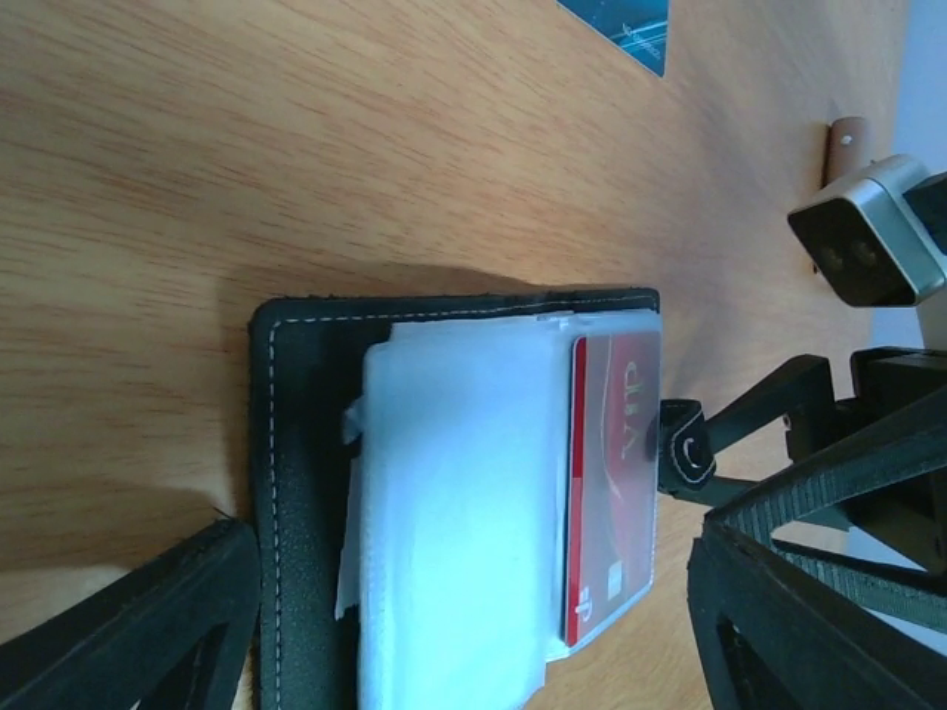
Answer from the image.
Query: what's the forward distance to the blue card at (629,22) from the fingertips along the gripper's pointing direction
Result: 13.8 centimeters
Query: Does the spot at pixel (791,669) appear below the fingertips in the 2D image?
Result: Yes
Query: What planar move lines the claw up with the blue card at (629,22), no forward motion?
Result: 4.8 centimeters to the right, 8.6 centimeters up
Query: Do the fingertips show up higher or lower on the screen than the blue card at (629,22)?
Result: Lower
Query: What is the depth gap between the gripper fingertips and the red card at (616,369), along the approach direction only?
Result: 7.9 centimeters
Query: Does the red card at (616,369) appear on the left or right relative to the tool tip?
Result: Right
